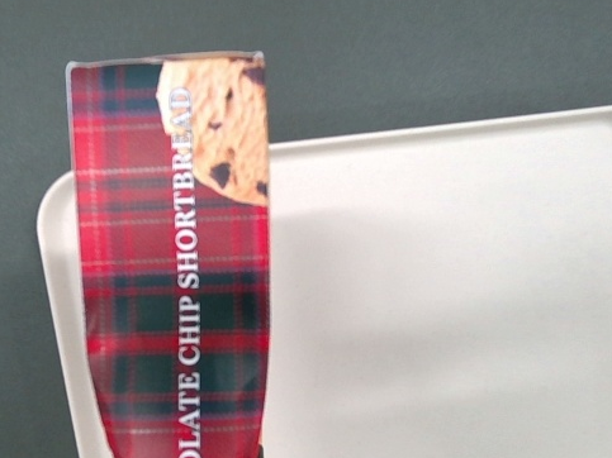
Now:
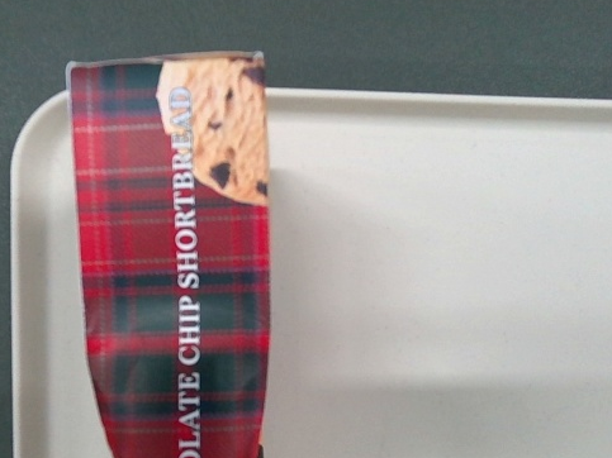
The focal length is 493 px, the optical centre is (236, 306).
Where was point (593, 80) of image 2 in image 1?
[420, 108]
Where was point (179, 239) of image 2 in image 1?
moved
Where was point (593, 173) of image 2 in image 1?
[428, 173]
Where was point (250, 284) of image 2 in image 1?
moved
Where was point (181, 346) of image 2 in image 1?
moved
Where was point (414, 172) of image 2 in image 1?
[308, 190]
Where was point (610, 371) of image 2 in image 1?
[457, 302]
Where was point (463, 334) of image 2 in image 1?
[356, 294]
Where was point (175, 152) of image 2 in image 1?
moved
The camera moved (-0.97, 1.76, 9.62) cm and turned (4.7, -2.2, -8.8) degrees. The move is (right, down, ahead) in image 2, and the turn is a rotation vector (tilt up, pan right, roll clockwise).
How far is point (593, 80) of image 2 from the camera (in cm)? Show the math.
In image 1: (420, 108)
Lens distortion: small
With the camera's turn undone = (420, 108) rotated by (-4.7, 2.2, 8.8) degrees = (462, 182)
Disparity in x = 462 - 593 = -131 px
Pixels from centre = 462 - 236 = 226 px
Depth = (focal length * move right - pixels from centre * move ahead) / disparity = (493 * (-0.97) - 226 * 9.62) / (-131) = (-478.21 - 2174.12) / (-131) = -2652.33 / (-131) = 20.2 cm
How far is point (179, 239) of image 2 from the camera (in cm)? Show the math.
In image 1: it moved, so can't triangulate
Depth by eye: about 9.8 cm
